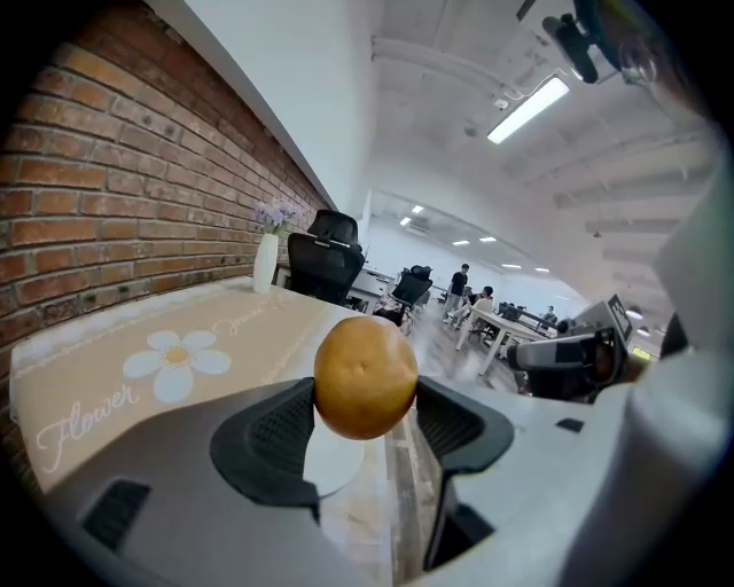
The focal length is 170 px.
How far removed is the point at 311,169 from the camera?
965 mm

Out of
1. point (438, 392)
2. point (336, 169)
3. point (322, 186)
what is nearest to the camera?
point (438, 392)

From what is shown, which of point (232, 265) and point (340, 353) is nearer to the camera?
point (340, 353)

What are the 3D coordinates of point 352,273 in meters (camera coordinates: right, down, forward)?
(-0.088, -0.131, 1.092)

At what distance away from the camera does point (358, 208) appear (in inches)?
105.80

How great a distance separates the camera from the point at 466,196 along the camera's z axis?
2.638m

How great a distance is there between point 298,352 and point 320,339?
8.4 centimetres

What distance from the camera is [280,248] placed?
1210mm

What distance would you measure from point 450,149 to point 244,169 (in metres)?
3.462

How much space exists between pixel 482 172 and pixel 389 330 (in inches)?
156.92

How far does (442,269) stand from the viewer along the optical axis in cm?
503.6

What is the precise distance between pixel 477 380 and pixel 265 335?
2419 mm

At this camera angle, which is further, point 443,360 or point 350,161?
point 443,360

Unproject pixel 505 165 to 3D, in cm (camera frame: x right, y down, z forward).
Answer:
(255.7, -237.3, 223.5)

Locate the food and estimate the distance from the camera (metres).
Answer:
(364, 376), 0.079 metres

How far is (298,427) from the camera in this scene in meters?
0.069

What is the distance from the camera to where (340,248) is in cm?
102.1

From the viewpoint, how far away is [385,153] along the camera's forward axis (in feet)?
8.270
